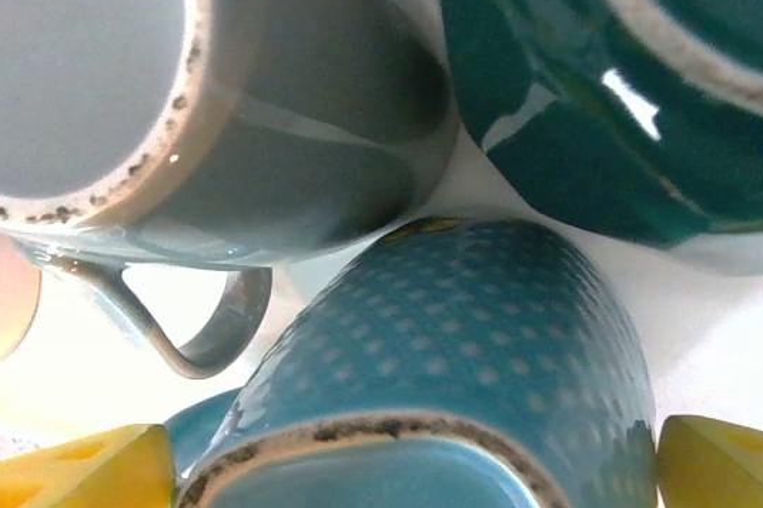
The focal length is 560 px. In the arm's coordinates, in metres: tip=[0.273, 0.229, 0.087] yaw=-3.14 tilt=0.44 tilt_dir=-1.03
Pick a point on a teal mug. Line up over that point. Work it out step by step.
Teal mug: at (656, 52)
Spot straight below the gripper: (416, 448)
Offset right in the image ≈ 0.029 m
Offset up in the image ≈ 0.053 m
Image right, in the arm's axes = (cos(yaw), sin(yaw)) = (cos(-3.14), sin(-3.14)) = (-1.000, -0.002)
Image up, in the arm's axes = (-sin(yaw), cos(yaw)) = (0.002, -1.000)
Move = offset right * image right + offset up * image up = 0.029 * (-1.000, -0.002) + 0.053 * (0.002, -1.000) = (-0.029, -0.053) m
New position = tip + move = (0.273, 0.229) + (-0.029, -0.053) = (0.244, 0.176) m
Distance to move = sqrt((-0.029)^2 + (-0.053)^2) = 0.060 m
Lined up before moving (within 0.02 m)? 0.060 >= 0.02, so no
